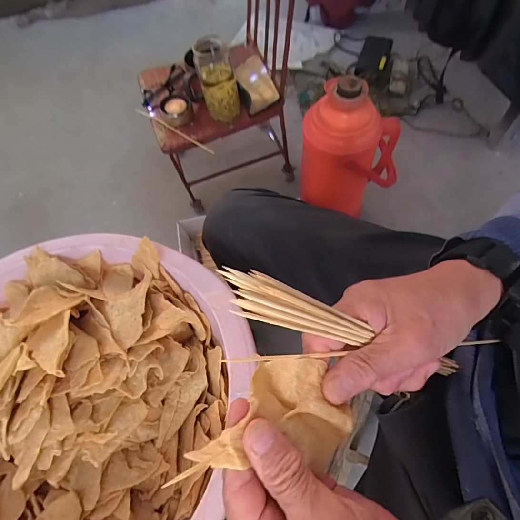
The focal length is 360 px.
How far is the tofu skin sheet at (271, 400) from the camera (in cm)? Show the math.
Edge pixels: (187, 454), (335, 454)
Actual size ≈ 8.8 cm
Size in the image = 335 - 187 = 148 px
Distance from the camera = focal length · actual size / size in the image = 360 · 8.8 / 148 = 21.4 cm
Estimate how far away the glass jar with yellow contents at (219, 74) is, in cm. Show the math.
Edge pixels: (207, 35), (228, 123)
Actual size ≈ 17.4 cm
Size in the image = √((228 - 207)² + (123 - 35)²) = 90 px
Distance from the camera = focal length · actual size / size in the image = 360 · 17.4 / 90 = 69.6 cm
